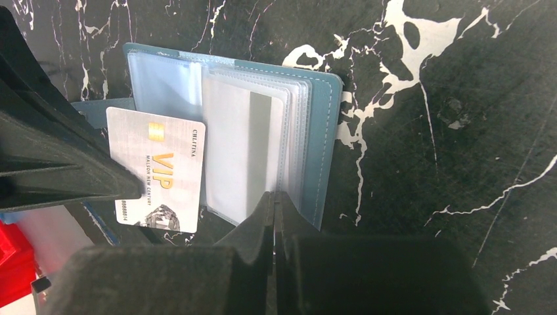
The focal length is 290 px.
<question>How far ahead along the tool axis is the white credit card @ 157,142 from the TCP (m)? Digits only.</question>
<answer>0.035</answer>
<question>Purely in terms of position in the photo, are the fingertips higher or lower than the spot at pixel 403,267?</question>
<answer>higher</answer>
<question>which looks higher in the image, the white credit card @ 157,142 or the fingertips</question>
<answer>the white credit card @ 157,142</answer>
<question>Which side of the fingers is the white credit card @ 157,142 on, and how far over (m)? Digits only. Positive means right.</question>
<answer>-0.069</answer>
